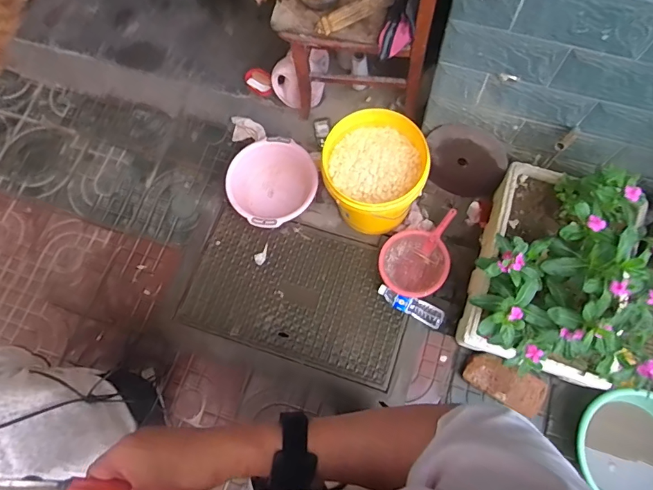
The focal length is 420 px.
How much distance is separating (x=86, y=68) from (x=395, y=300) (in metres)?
1.503

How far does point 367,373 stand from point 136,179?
1.095 metres

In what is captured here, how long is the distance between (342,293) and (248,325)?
0.334m

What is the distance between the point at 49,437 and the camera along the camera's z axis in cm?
83.2

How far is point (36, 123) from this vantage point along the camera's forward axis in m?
1.692

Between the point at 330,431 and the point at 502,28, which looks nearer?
the point at 330,431

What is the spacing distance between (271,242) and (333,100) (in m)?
0.570

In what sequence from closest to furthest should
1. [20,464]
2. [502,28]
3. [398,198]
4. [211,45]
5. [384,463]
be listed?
[384,463]
[20,464]
[502,28]
[398,198]
[211,45]

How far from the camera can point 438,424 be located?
35.0cm

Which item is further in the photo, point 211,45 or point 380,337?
point 211,45

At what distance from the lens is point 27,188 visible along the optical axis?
1.629 metres

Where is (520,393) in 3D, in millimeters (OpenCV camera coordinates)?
(543, 415, 1142)

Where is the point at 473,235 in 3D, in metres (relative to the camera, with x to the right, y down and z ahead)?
(0.487, -0.031, 1.358)

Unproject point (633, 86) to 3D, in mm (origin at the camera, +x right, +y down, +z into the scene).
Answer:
(684, -353, 895)

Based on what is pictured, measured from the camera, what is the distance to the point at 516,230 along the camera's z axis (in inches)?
47.91

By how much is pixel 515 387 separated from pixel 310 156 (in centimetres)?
97.6

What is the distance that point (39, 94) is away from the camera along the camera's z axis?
171.2 cm

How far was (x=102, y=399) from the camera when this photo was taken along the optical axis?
1.015 metres

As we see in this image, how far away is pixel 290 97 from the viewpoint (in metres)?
1.461

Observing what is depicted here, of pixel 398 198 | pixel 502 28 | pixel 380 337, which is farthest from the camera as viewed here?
pixel 380 337

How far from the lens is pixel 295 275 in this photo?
146.9cm

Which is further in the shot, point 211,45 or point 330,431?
point 211,45

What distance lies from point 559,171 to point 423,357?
69.4 centimetres
